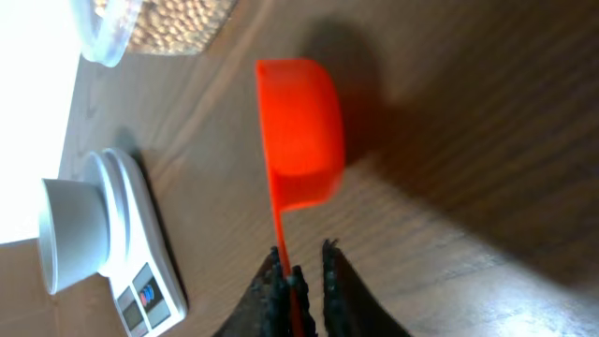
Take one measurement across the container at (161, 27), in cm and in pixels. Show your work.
Real size ≈ 9.2 cm
Opposite edges: (79, 33), (216, 33)
Size in pixels = 216 - 79 = 137 px
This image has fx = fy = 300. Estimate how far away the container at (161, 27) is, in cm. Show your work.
Distance from the camera = focal length · real size / size in pixels = 300 · 9.2 / 137 = 20.1 cm
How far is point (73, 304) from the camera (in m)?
0.70
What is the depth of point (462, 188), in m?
0.12
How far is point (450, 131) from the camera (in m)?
0.12
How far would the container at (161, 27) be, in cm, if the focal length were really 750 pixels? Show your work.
Distance from the camera = focal length · real size / size in pixels = 750 · 9.2 / 137 = 50.4 cm
